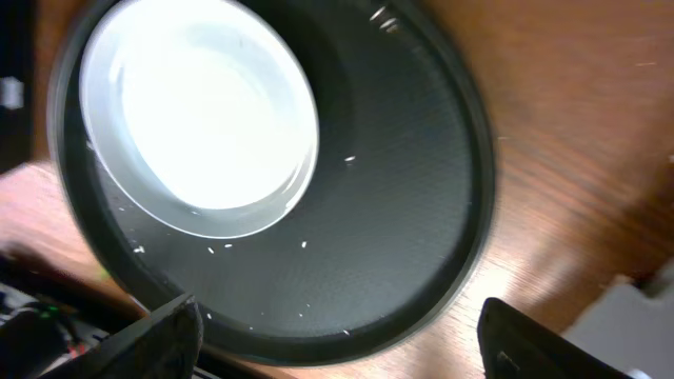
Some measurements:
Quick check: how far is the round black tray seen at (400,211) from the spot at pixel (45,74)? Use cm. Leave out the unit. 32.1
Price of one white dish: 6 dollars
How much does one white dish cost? One white dish costs 6 dollars.
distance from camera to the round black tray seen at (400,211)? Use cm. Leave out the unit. 27.9
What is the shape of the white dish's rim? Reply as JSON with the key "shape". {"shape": "round"}
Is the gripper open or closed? The gripper is open.
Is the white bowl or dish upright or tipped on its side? The white dish is upright.
